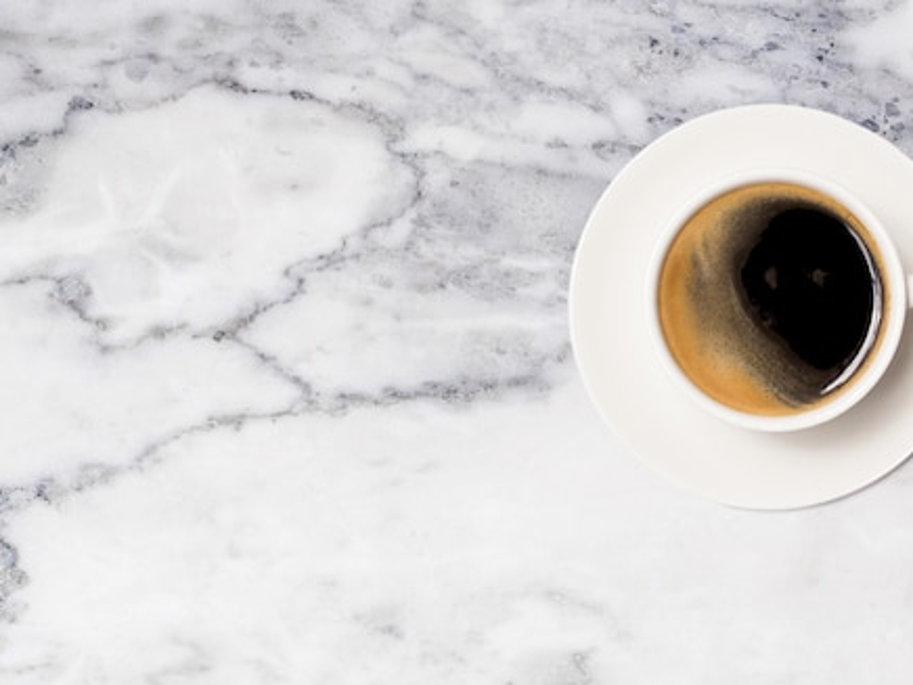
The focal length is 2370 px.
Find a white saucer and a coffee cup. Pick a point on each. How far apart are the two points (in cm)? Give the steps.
White saucer: at (683, 420), depth ≈ 89.6 cm
Coffee cup: at (782, 298), depth ≈ 87.0 cm
Difference in the image plane ≈ 5.6 cm
Depth difference = 89.6 − 87.0 = 2.6 cm
Total distance = √(difference in the image plane² + depth difference²) = √(5.6² + 2.6²) = 6.2 cm
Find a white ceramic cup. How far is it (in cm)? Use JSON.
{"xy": [878, 336], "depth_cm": 85.8}
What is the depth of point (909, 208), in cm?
88.4
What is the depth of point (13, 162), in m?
0.94
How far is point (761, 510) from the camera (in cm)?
90.4
